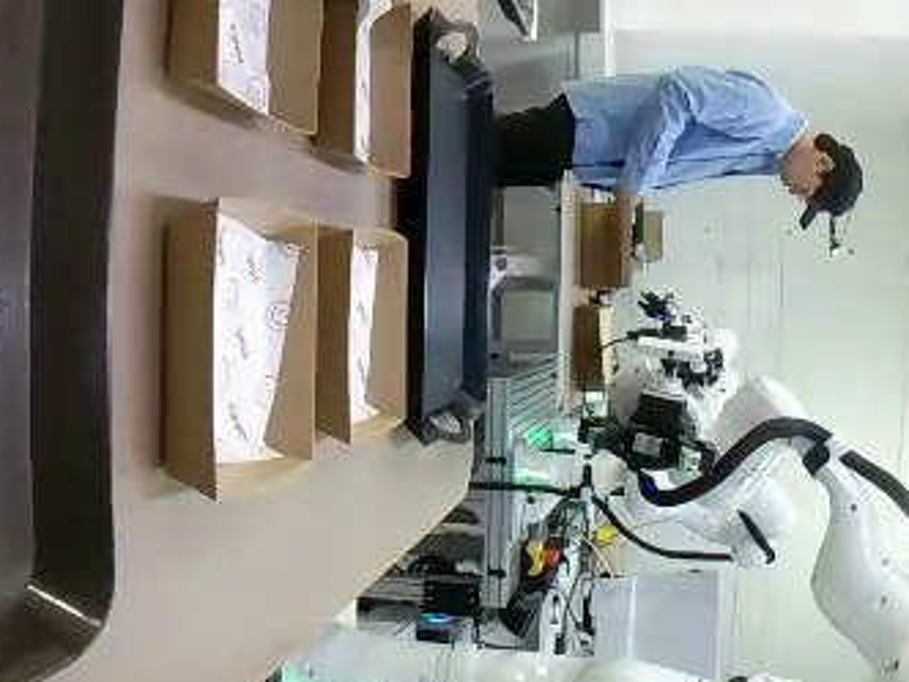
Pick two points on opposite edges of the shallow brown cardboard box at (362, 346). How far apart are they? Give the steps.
True size ≈ 15.3 cm
Edge pixels: (362, 228), (362, 436)
Size in pixels = 436 - 228 = 208 px
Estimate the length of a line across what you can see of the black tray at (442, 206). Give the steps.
True size ≈ 40.9 cm
Edge pixels: (444, 20), (444, 439)
Size in pixels = 439 - 20 = 419 px
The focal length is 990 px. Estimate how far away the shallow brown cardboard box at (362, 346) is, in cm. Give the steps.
Depth = focal length · true size / size in pixels = 990 · 15.3 / 208 = 72.8 cm
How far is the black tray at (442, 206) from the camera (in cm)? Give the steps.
Depth = focal length · true size / size in pixels = 990 · 40.9 / 419 = 96.6 cm
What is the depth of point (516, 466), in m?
2.515
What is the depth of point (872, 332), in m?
4.577
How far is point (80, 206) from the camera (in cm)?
35.4
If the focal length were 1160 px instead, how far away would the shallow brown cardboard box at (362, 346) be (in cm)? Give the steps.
Depth = focal length · true size / size in pixels = 1160 · 15.3 / 208 = 85.3 cm
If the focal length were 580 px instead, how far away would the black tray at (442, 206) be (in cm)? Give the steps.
Depth = focal length · true size / size in pixels = 580 · 40.9 / 419 = 56.6 cm
